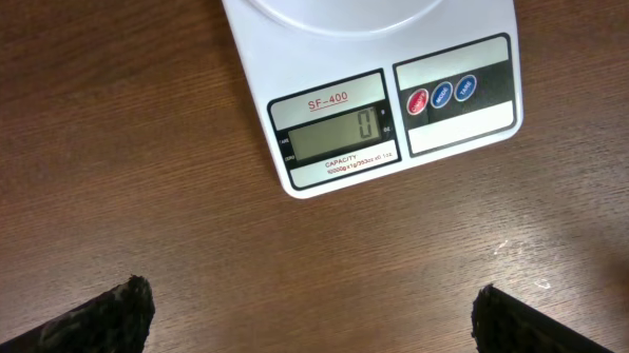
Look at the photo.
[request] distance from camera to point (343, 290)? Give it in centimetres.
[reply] It's about 23.8 centimetres away.
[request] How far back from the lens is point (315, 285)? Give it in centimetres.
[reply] I'd say 23.7 centimetres.
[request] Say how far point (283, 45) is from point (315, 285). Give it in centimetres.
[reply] Straight line: 15.6 centimetres.
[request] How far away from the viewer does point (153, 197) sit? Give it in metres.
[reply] Looks like 0.222 metres.
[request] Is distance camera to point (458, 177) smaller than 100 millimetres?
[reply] Nope
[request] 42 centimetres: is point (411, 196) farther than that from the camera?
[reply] Nope
